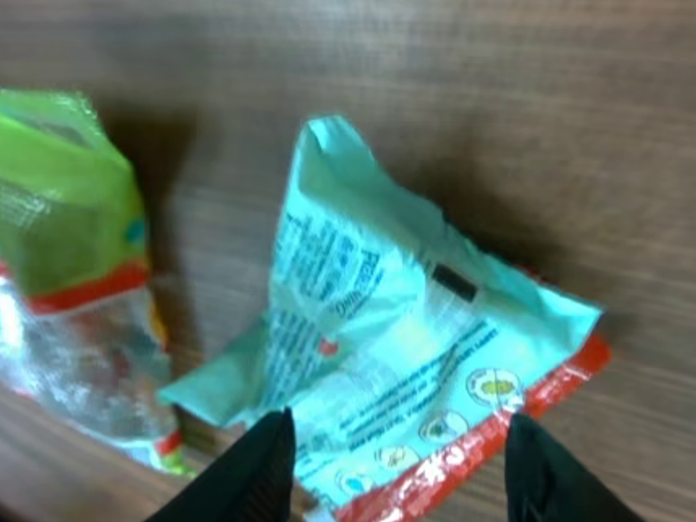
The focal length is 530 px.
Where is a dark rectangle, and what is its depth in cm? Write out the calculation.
Position in the image: (448, 278)
Opposite edges: (435, 269), (475, 295)
Apparent size = sqrt((475 - 435)^2 + (295 - 269)^2) = 48 px
Physical size: about 1.0 cm
Distance = focal length * physical size / apparent size = 530 * 1.0 / 48 = 11.0 cm
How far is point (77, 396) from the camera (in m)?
0.205
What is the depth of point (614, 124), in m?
0.117
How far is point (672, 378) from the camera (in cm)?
13.3
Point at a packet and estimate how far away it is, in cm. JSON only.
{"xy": [409, 341], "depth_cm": 11.5}
